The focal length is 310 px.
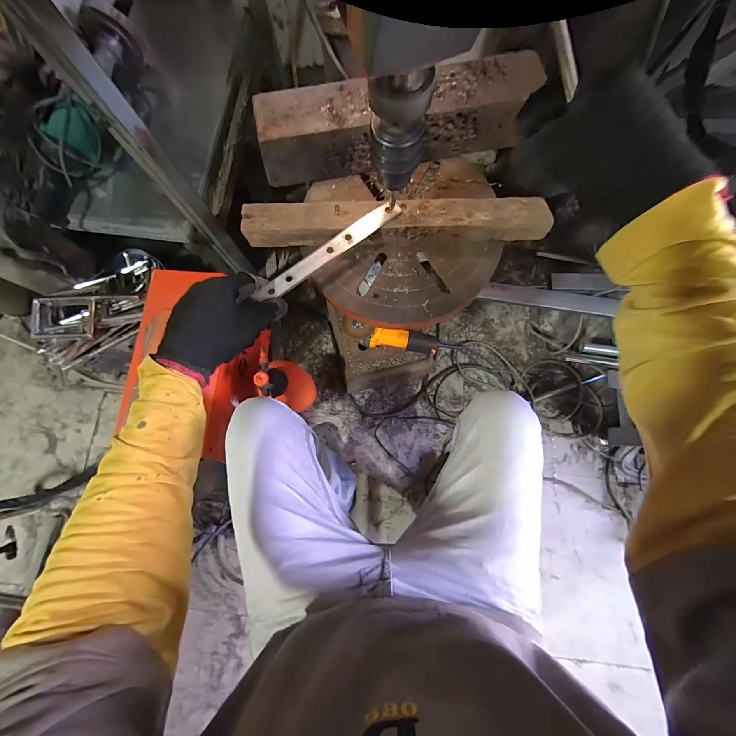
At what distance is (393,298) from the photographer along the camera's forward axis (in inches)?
18.02

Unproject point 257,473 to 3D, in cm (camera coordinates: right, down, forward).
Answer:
(-16.8, 15.9, 46.9)

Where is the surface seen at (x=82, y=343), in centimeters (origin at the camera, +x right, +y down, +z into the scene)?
(-78.3, -6.8, 84.9)

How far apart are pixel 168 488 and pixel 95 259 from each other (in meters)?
0.995

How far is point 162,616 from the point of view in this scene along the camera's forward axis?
282 millimetres

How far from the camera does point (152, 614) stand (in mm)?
275

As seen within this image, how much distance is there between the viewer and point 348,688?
9.26 inches

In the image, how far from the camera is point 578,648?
2.853 ft

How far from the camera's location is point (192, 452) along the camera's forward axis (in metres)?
0.345

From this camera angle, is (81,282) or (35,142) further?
(81,282)

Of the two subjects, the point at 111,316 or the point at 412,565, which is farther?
the point at 111,316

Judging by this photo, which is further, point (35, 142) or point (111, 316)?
point (111, 316)

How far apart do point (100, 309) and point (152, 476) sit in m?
0.807

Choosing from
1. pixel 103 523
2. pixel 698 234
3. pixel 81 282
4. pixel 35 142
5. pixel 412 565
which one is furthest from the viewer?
pixel 81 282

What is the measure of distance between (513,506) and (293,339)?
849 mm

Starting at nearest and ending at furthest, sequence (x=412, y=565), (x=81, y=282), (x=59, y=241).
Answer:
(x=412, y=565) < (x=59, y=241) < (x=81, y=282)

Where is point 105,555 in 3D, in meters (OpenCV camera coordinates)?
(-0.220, 0.157, 0.260)

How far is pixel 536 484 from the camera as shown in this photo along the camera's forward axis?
1.676 ft

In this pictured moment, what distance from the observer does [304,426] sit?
0.564m

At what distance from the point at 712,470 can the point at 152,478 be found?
0.439 m

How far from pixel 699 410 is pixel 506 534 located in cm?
31.7

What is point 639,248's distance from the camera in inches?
9.36

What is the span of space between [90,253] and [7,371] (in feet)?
2.090
